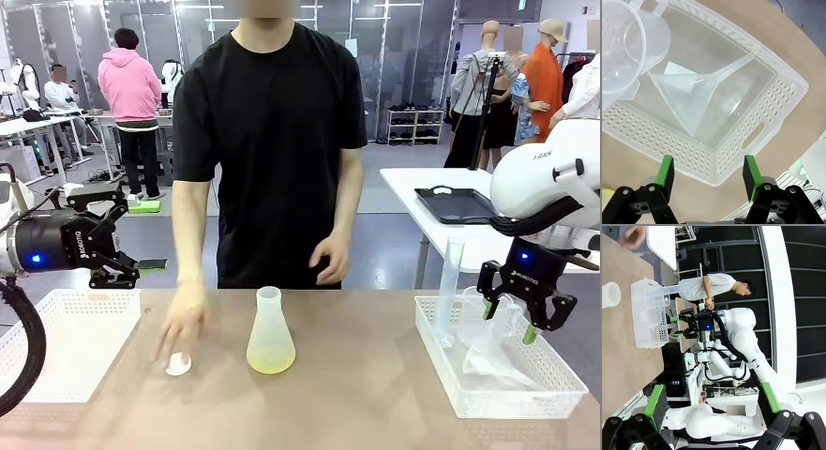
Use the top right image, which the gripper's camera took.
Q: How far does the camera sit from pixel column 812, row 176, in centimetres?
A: 44.2 centimetres
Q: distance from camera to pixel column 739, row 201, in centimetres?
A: 41.3 centimetres
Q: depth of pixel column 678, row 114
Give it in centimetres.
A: 29.2 centimetres
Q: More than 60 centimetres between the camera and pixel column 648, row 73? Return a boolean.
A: false
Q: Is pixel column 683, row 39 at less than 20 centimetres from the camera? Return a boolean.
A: false
